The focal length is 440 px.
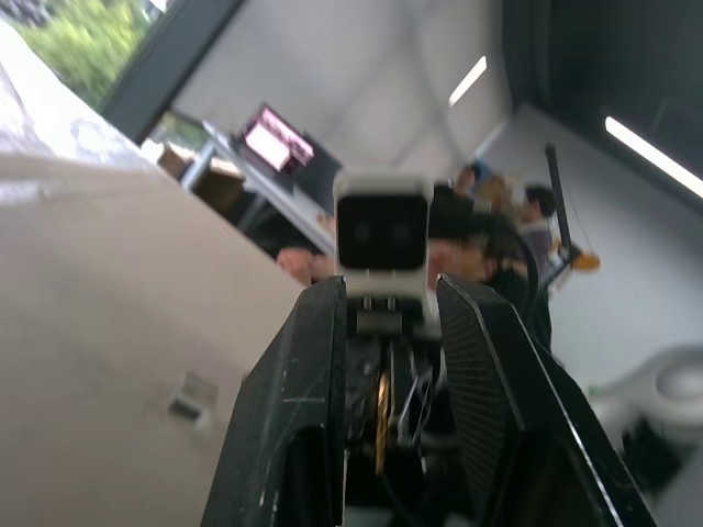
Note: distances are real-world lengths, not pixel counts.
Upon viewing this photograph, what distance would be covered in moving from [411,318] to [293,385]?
0.114 metres

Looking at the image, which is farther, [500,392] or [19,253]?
[19,253]

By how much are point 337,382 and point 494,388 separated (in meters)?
0.023

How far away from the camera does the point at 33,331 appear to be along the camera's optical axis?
26.7 cm

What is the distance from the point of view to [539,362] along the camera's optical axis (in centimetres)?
6.6

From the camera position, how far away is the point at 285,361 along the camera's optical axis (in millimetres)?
66

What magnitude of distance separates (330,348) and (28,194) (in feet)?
1.400

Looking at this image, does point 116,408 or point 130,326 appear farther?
point 130,326

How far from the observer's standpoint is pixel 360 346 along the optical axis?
16.8cm

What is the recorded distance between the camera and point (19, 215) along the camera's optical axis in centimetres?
34.5

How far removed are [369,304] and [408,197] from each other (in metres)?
0.049

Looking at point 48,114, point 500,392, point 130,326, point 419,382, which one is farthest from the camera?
point 48,114

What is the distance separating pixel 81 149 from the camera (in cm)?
52.9

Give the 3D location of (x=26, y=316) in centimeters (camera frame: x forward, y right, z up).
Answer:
(27.3, -21.1, -3.2)

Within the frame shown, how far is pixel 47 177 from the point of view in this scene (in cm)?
42.4

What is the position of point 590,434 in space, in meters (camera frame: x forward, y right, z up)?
(0.059, 0.032, -0.023)

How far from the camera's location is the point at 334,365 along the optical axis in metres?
0.066
